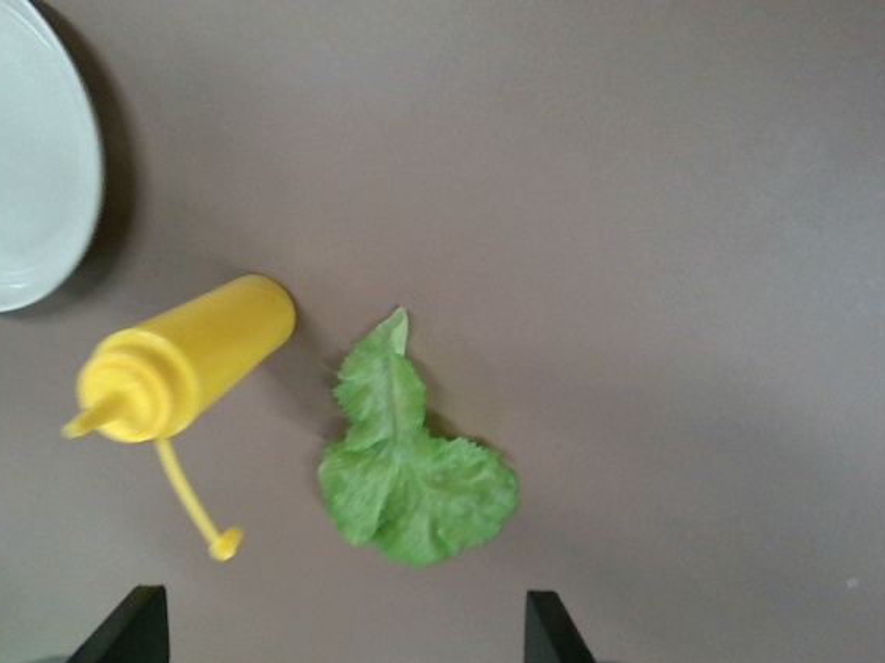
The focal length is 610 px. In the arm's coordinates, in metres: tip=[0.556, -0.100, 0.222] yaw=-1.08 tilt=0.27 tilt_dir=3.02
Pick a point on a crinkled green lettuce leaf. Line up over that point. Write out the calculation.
Crinkled green lettuce leaf: at (410, 468)
Spot straight below the gripper: (427, 361)
Gap right in the image ≈ -0.008 m
Gap up in the image ≈ -0.064 m
Image right, in the arm's axes = (cos(yaw), sin(yaw)) = (cos(-1.08), sin(-1.08)) = (0.471, -0.882)
Image up, in the arm's axes = (-sin(yaw), cos(yaw)) = (0.882, 0.471)
Move = gap right · image right + gap up · image up = -0.008 · (0.471, -0.882) + (-0.064) · (0.882, 0.471) = (-0.060, -0.023) m
New position = tip + move = (0.556, -0.100) + (-0.060, -0.023) = (0.496, -0.123) m
Distance to move = √((-0.060)² + (-0.023)²) = 0.064 m
Lined up before moving (within 0.02 m)? 0.064 ≥ 0.02, so no
